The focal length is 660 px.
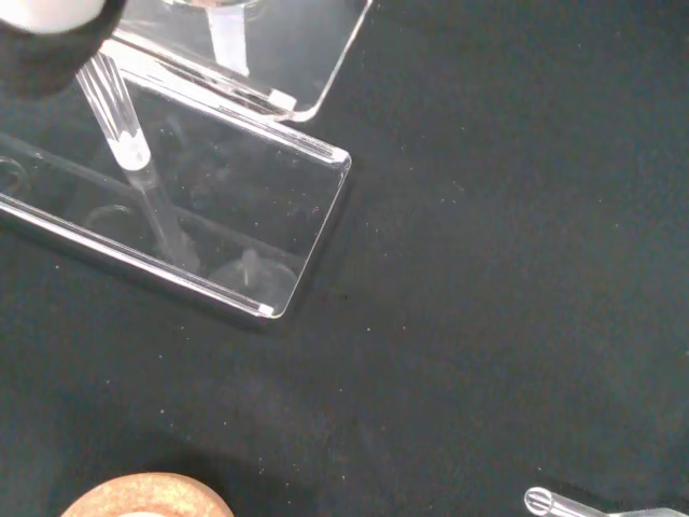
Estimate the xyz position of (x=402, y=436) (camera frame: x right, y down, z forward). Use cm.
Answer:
(2.5, 8.2, 30.4)

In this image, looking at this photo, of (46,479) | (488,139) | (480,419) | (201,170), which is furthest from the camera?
(488,139)

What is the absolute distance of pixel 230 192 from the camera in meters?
0.331

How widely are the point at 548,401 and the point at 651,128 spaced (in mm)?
168

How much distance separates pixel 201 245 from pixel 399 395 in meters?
0.120

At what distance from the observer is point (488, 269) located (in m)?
0.334

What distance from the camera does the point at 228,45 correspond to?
0.508ft

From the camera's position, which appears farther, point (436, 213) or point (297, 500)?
point (436, 213)

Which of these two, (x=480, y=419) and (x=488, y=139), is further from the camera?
(x=488, y=139)

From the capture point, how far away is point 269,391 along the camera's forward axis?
304 mm

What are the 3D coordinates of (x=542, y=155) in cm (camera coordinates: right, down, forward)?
(10.5, -5.6, 35.8)

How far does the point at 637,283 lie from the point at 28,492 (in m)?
0.303

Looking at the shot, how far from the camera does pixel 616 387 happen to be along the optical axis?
0.322 m

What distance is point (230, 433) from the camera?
0.296 m

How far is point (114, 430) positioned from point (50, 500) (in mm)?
37

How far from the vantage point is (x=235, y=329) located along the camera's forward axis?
311mm

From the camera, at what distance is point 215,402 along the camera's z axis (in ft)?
0.982

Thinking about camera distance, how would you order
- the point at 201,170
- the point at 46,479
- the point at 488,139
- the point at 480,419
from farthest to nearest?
the point at 488,139 > the point at 201,170 > the point at 480,419 > the point at 46,479

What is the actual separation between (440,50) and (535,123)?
0.067 m

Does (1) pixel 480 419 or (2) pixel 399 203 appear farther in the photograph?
(2) pixel 399 203

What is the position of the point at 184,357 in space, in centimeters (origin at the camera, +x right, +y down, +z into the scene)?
(-7.5, 4.5, 30.4)

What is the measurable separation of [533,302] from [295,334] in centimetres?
12.0

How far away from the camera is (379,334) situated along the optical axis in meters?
0.317
